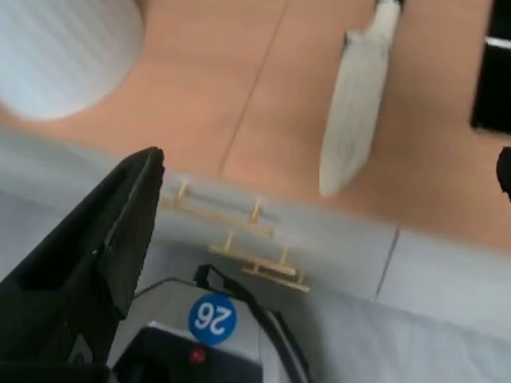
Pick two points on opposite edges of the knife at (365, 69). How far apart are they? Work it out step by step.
True span ≈ 4.1 cm
Endpoints: (340, 64), (386, 74)
Span in the image = sqrt((386 - 340)^2 + (74 - 64)^2) = 47 px
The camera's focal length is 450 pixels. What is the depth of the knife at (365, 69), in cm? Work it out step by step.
Distance from the camera = focal length * true span / span in the image = 450 * 4.1 / 47 = 39.3 cm
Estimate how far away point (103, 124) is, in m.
0.40
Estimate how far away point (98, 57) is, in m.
0.39
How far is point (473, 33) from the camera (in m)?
0.39
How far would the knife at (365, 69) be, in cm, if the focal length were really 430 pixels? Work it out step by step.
Distance from the camera = focal length * true span / span in the image = 430 * 4.1 / 47 = 37.5 cm
